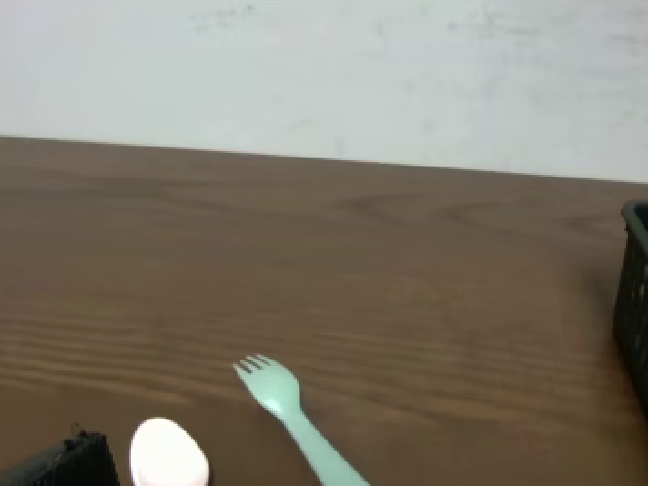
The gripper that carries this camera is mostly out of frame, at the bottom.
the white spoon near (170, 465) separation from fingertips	21.9 cm
